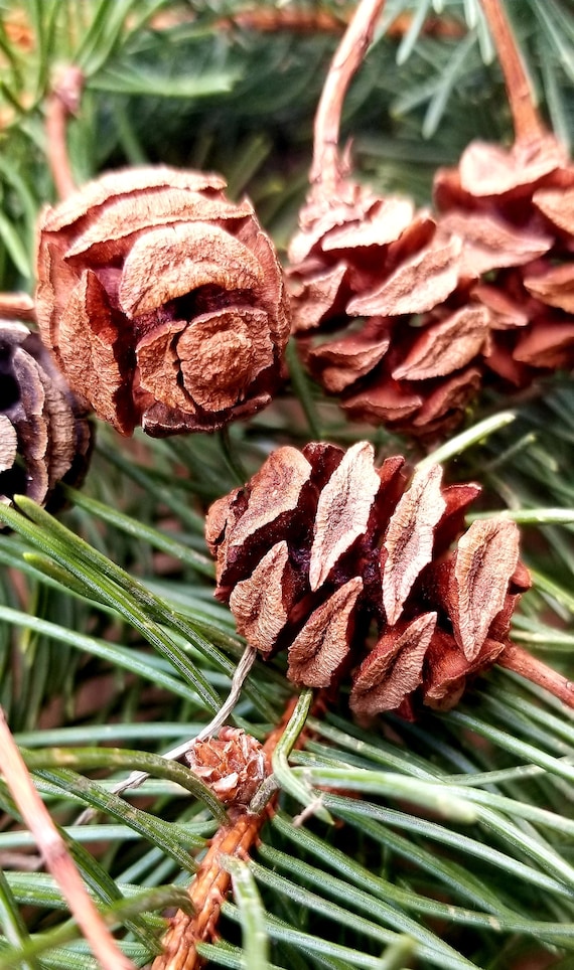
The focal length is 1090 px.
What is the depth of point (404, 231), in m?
0.081
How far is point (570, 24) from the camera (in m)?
0.102
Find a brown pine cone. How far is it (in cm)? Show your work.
Position in the image: (367, 575)
Edge pixels: (212, 508), (506, 635)
Apparent size = √((506 − 212)² + (635 − 508)²) = 320 px
Real size ≈ 2.1 cm
Distance from the camera = focal length × real size ÷ apparent size = 1090 × 2.1 ÷ 320 = 7.2 cm
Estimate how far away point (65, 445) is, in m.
0.080
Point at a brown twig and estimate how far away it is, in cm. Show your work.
Position in the image: (332, 21)
Edge pixels: (154, 24), (465, 30)
Apparent size = √((465 − 154)² + (30 − 24)²) = 311 px
Real size ≈ 3.3 cm
Distance from the camera = focal length × real size ÷ apparent size = 1090 × 3.3 ÷ 311 = 11.6 cm
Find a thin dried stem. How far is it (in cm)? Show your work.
Position in the image: (192, 741)
Edge pixels: (76, 823), (255, 660)
Apparent size = √((255 − 76)² + (823 − 660)²) = 242 px
Real size ≈ 1.6 cm
Distance from the camera = focal length × real size ÷ apparent size = 1090 × 1.6 ÷ 242 = 7.2 cm
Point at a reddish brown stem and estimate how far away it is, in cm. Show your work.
Position in the image: (59, 128)
Edge pixels: (59, 197), (66, 67)
Apparent size = √((66 − 59)² + (197 − 67)²) = 130 px
Real size ≈ 1.1 cm
Distance from the camera = focal length × real size ÷ apparent size = 1090 × 1.1 ÷ 130 = 9.2 cm
